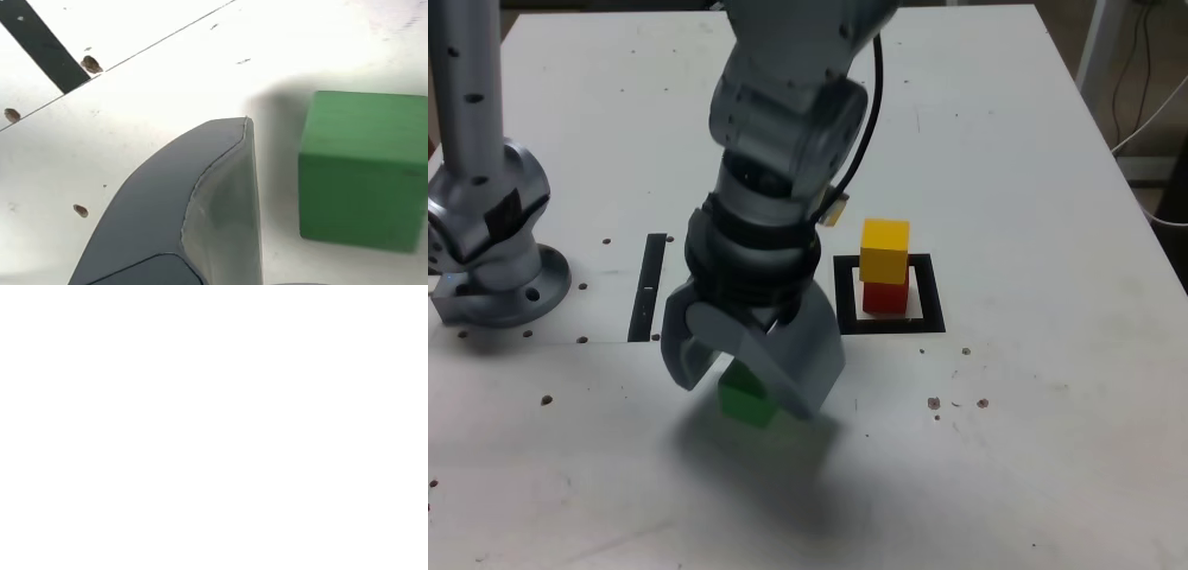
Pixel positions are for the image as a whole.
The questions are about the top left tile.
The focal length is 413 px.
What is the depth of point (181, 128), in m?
0.184
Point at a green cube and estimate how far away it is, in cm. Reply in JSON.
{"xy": [367, 169], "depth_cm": 12.2}
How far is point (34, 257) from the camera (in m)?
0.297
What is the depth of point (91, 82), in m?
0.181
